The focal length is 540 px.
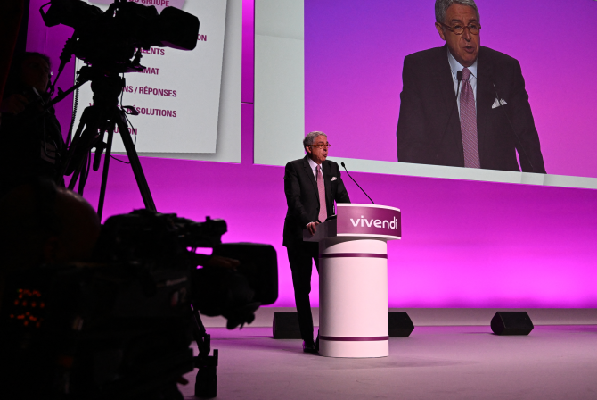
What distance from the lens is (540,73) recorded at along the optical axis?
227 inches

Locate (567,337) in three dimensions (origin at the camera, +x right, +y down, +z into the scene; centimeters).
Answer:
(212, 109, 428)

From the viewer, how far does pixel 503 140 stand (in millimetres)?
5423

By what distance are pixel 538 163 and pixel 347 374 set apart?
4.15 metres

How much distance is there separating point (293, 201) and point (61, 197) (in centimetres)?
267

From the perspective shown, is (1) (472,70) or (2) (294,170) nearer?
(2) (294,170)

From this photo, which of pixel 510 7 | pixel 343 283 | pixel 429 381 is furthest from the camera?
pixel 510 7

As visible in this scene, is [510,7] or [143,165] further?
[510,7]

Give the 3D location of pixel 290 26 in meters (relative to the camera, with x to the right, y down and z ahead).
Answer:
(-0.07, -1.52, 4.73)

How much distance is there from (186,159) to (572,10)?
4.51 meters

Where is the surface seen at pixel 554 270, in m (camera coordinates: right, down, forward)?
(2.85, 0.79, 6.03)

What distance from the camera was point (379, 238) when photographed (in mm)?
3019

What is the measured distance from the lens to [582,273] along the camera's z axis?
242 inches

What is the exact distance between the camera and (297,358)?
2.88 meters

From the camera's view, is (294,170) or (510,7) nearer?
(294,170)

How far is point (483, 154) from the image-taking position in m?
5.33

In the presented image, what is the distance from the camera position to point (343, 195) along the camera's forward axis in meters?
3.51

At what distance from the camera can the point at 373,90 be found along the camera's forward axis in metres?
5.13

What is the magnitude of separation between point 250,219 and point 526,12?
3644mm

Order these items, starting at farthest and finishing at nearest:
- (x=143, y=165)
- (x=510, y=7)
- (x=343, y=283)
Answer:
(x=510, y=7) > (x=143, y=165) > (x=343, y=283)

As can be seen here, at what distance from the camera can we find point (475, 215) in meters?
5.78

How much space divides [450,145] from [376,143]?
75cm

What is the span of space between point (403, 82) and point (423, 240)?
1607 mm
